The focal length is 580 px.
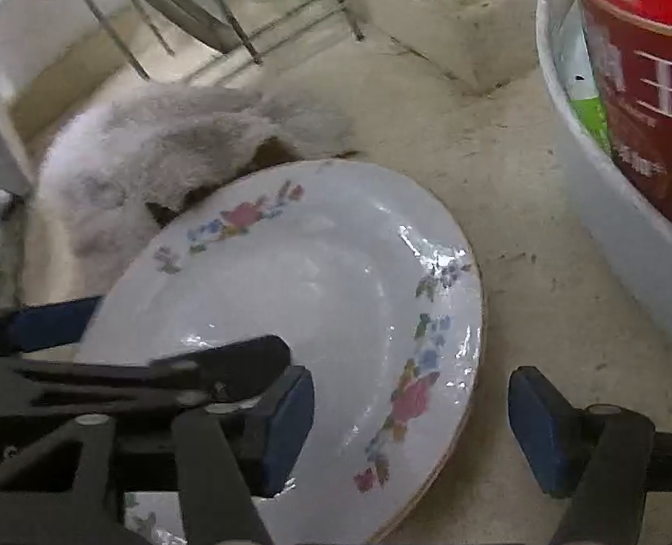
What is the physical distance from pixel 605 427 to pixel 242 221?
0.188 metres

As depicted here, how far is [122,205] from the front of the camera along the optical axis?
0.903 ft

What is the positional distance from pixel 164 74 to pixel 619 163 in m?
0.389

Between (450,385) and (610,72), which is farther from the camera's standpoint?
(450,385)

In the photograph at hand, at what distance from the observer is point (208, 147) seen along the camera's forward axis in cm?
26.6

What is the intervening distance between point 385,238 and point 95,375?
10.9 centimetres

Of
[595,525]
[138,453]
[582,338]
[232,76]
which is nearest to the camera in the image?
[595,525]

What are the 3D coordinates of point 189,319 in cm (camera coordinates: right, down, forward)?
(-6.0, 1.9, 23.5)

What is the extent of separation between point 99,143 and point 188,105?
4.8 centimetres

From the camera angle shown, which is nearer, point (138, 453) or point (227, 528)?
point (227, 528)

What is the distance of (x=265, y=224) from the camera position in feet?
0.795

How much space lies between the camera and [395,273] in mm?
197

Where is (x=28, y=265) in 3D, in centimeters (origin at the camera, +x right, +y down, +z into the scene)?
(-20.1, -0.2, 34.9)

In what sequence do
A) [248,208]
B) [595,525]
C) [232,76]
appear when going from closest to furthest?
[595,525]
[248,208]
[232,76]

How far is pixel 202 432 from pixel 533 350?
11.4 cm

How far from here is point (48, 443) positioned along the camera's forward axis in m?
0.083

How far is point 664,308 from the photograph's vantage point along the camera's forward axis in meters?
0.128

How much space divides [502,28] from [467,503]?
0.625 feet

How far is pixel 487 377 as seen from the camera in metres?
0.172

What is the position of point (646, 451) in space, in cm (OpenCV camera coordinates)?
(4.5, 2.7, 7.6)

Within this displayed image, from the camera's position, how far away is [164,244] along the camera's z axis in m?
0.259

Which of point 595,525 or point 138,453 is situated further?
point 138,453

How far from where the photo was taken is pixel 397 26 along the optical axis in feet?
0.966
